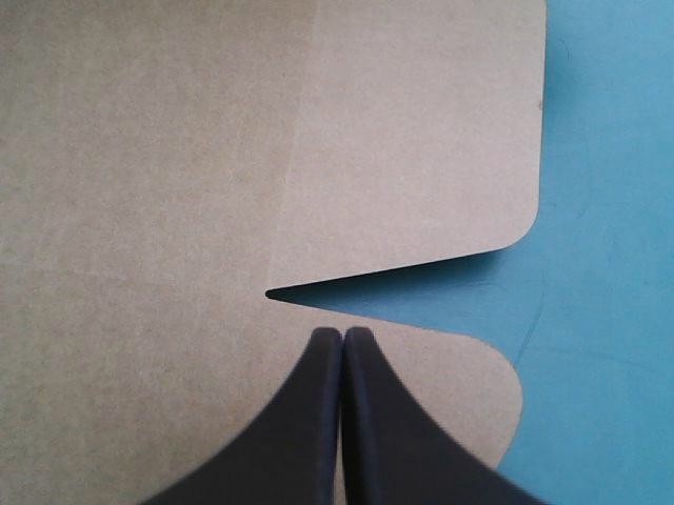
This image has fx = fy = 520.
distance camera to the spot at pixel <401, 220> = 199 millimetres.
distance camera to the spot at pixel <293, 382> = 92 millimetres.
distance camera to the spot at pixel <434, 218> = 199 millimetres.
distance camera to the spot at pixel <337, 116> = 213 millimetres.
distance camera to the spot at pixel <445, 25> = 223 millimetres.
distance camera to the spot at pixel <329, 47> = 223 millimetres.
